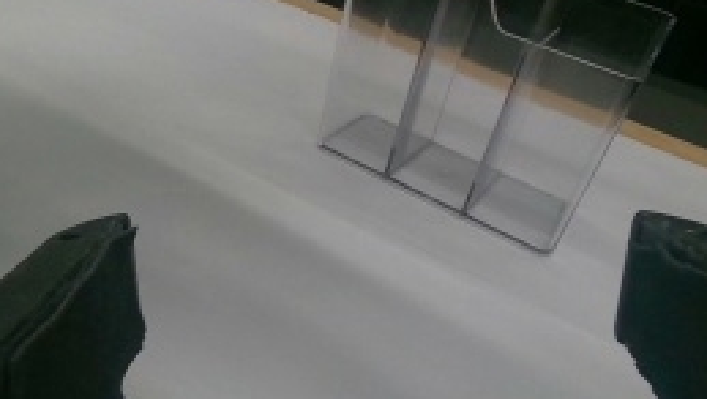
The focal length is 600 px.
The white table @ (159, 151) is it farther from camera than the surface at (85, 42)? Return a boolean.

false

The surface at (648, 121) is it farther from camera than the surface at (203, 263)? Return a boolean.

true

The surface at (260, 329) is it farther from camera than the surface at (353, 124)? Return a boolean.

false

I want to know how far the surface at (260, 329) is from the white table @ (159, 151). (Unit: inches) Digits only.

4.5

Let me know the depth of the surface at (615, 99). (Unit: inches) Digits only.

9.0

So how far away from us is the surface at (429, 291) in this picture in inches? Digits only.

9.2

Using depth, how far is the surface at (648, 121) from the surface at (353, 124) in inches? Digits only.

61.9

